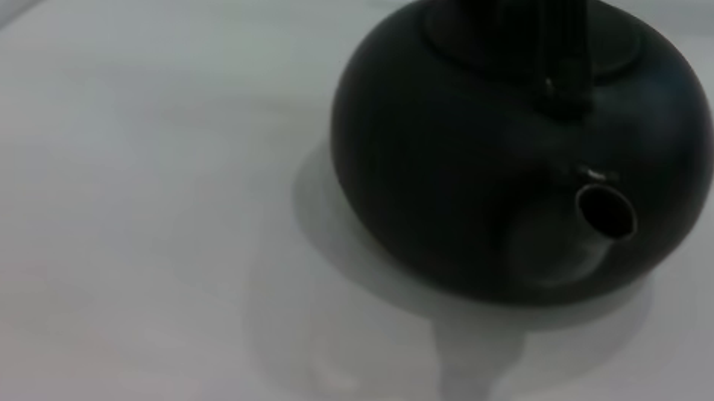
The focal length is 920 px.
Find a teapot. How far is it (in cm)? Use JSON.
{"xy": [515, 138], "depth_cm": 28.1}
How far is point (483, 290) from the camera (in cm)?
31.0
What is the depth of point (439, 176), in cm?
29.4
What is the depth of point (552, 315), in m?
0.32
